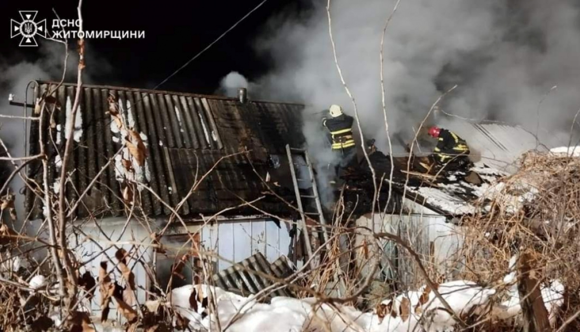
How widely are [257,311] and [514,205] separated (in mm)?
3655

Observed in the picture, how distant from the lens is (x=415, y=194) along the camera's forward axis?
26.9ft

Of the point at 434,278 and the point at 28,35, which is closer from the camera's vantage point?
the point at 434,278

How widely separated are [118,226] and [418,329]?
5.59m

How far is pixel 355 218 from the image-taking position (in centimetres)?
915

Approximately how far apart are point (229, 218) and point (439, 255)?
13.8 feet

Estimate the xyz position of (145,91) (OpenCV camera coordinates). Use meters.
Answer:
(-3.70, -1.89, 10.05)

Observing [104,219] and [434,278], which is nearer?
[434,278]

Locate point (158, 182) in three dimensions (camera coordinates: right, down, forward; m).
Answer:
(-2.55, 0.32, 7.63)

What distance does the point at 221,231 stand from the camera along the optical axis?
7.80 m

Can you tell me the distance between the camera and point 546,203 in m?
4.66

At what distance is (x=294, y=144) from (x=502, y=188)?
5570 millimetres

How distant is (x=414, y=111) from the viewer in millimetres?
11805

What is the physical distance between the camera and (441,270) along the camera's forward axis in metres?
5.74

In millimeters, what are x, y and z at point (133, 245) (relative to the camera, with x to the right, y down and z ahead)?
(-840, 425, 2115)

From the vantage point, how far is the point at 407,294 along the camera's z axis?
253cm

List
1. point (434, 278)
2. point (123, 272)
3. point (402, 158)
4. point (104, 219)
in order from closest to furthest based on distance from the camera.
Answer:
point (123, 272), point (434, 278), point (104, 219), point (402, 158)

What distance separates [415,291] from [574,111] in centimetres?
1465

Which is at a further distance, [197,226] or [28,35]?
[28,35]

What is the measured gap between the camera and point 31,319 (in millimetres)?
2666

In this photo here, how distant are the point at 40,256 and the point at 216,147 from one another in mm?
3995

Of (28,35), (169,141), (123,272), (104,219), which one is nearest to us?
(123,272)

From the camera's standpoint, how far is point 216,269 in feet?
25.0
